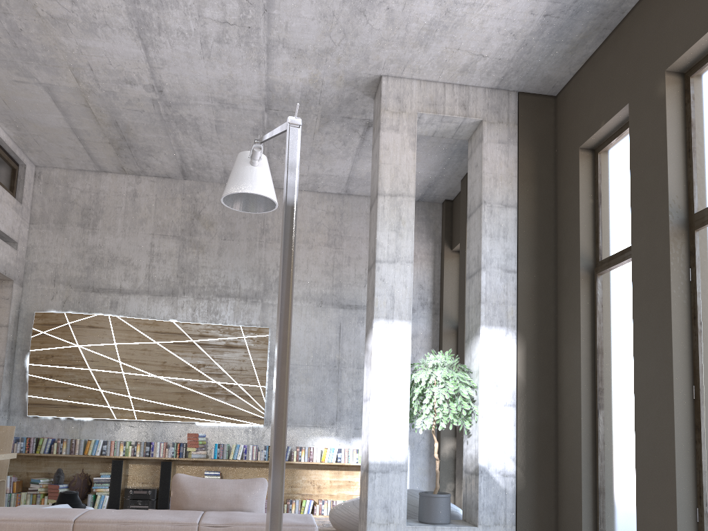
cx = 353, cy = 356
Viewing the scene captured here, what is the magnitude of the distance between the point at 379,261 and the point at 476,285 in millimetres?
1114

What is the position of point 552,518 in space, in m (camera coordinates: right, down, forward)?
(2.05, 1.67, 6.27)

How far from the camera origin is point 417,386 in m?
6.46

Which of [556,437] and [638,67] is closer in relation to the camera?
[638,67]

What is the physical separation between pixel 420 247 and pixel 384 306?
13.2 feet

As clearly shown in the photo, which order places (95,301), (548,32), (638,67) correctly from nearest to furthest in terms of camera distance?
1. (638,67)
2. (548,32)
3. (95,301)

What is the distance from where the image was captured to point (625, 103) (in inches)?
214

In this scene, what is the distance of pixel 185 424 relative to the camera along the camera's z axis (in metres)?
9.15

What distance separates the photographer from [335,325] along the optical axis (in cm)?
966

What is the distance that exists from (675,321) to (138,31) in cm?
562

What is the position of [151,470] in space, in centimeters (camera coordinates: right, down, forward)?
(-300, 169, 900)

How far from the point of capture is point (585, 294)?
606 centimetres

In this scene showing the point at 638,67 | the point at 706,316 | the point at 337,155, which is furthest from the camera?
the point at 337,155

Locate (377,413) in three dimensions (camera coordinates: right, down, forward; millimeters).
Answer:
(235, 577, 6144)

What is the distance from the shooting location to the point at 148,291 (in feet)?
30.5

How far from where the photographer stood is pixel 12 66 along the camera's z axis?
6.68 metres

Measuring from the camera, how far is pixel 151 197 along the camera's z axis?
9.47m

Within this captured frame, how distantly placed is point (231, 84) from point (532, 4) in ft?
10.9

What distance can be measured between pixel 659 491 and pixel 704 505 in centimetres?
32

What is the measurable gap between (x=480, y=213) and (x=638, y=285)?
6.66 feet

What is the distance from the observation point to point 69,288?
9.14 m

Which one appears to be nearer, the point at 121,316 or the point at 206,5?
the point at 206,5
